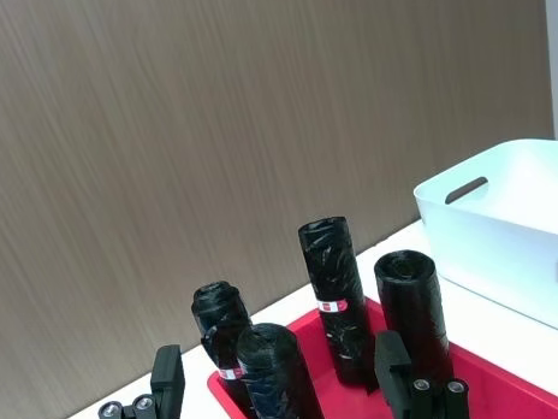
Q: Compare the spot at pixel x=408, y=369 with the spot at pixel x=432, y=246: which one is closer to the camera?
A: spot at pixel x=408, y=369
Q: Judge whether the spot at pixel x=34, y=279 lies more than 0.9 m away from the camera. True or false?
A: false
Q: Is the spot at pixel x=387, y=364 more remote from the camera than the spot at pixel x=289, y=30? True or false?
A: false
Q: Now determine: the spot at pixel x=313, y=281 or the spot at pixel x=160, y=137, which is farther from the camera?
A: spot at pixel x=160, y=137
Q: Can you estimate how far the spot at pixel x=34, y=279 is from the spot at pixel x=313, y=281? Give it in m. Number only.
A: 0.300
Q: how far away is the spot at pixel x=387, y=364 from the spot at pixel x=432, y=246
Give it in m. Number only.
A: 0.443
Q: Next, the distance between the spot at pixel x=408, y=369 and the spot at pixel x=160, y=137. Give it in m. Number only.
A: 0.432
